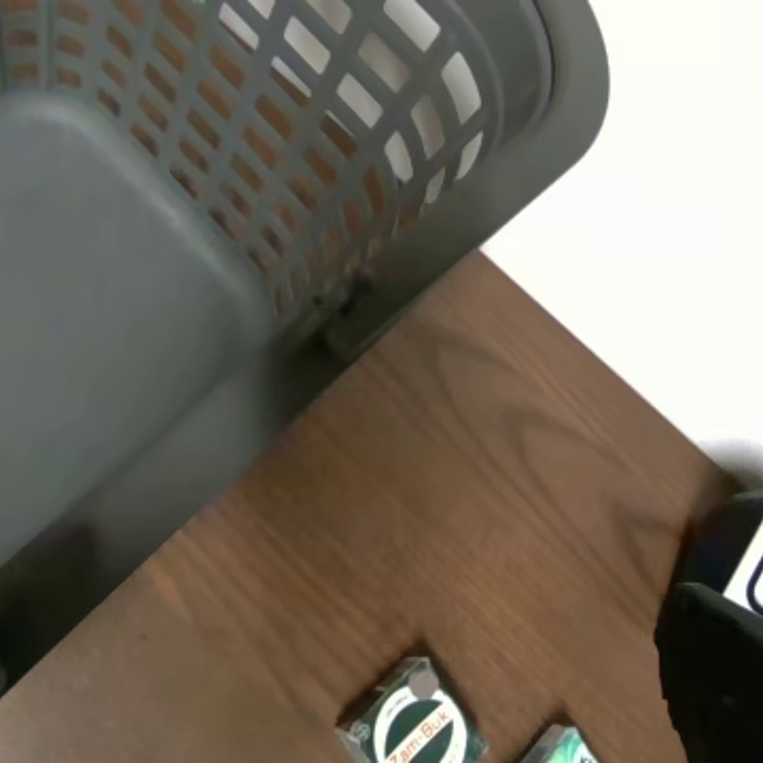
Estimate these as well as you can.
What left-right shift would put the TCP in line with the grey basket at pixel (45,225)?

left 0.157 meters

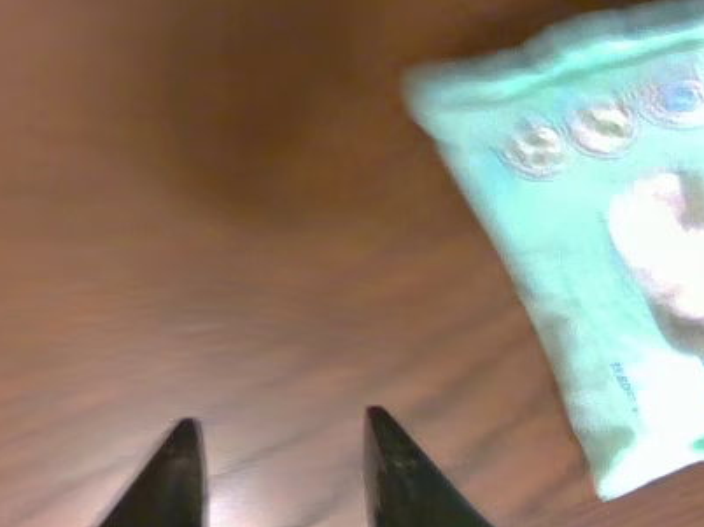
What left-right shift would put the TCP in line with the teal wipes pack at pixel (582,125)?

right 0.087 meters

